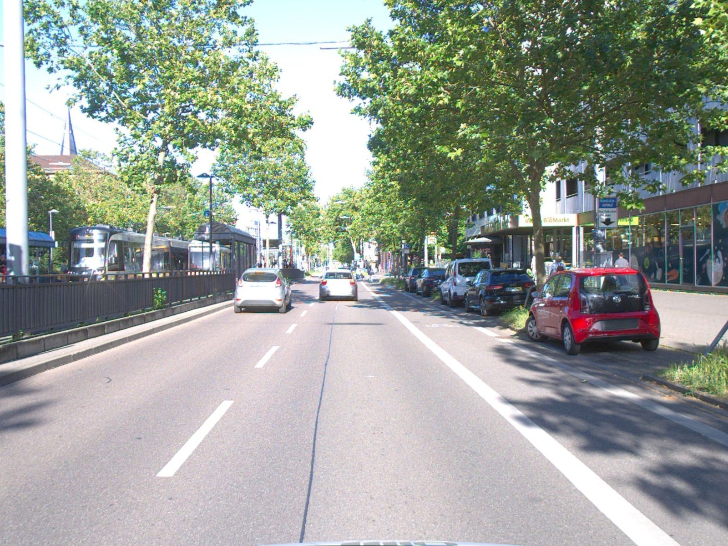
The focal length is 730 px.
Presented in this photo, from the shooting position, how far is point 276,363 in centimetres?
1163

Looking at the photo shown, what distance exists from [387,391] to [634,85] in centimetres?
859

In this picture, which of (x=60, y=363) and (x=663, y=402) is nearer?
(x=663, y=402)

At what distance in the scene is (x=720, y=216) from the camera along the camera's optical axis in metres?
27.0

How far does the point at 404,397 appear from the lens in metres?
8.46

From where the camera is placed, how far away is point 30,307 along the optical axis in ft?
37.8

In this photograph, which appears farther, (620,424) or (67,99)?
(67,99)

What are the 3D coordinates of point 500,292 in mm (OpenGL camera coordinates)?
(4192, -559, -22566)

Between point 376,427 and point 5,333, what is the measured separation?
256 inches

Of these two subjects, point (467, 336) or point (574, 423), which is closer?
point (574, 423)

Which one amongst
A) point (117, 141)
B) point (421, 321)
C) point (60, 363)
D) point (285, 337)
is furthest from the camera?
point (117, 141)

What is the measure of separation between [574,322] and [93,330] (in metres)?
8.95

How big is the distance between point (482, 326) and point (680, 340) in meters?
5.61

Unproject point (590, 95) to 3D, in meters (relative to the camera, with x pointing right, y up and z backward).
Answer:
(4.95, 3.69, -16.05)

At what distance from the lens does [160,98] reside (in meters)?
21.6

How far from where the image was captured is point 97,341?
1339cm

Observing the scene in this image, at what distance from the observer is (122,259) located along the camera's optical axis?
129ft

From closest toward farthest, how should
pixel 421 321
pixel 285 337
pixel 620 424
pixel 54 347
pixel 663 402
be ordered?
pixel 620 424, pixel 663 402, pixel 54 347, pixel 285 337, pixel 421 321

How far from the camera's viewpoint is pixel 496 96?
16333 mm

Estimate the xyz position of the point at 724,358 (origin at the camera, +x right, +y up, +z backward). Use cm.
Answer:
(448, -102, -916)

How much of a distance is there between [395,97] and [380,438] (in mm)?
12040

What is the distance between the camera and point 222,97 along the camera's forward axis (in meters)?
20.1

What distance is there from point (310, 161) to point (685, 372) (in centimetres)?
5183
